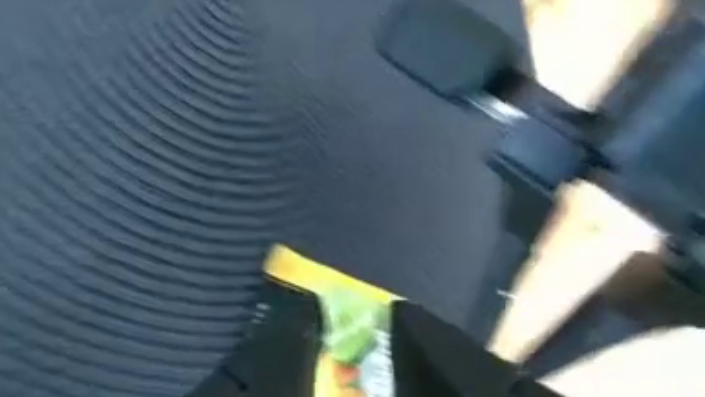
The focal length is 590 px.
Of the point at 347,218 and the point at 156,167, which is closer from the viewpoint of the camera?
the point at 156,167

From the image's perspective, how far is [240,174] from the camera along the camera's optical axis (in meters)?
0.203

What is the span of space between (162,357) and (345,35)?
0.147m

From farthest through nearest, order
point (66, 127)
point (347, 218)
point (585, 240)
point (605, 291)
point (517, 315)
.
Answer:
point (585, 240)
point (517, 315)
point (347, 218)
point (605, 291)
point (66, 127)

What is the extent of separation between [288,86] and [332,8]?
0.146ft

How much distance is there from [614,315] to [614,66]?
278 mm

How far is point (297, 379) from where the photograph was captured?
0.235ft

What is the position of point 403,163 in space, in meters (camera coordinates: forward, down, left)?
(0.259, -0.015, -0.021)

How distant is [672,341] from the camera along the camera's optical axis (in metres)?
0.407

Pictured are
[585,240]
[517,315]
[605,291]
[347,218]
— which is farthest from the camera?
[585,240]

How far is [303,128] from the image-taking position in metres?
0.225

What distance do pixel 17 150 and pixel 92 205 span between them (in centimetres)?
2.5

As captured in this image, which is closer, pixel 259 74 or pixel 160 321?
pixel 160 321

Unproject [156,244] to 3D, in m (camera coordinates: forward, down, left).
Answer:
(0.179, 0.014, 0.061)

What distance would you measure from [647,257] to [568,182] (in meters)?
0.039

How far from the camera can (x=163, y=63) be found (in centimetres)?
19.1

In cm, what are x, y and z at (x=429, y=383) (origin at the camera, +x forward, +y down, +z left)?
(8.0, 2.5, -1.0)

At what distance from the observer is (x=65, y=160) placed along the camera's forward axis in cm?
16.5

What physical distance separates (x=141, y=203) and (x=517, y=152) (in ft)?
0.377

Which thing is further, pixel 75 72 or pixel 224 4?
pixel 224 4

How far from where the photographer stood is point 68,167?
0.542 ft

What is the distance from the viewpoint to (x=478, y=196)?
28.9 centimetres

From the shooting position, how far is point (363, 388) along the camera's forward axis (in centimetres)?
21.9
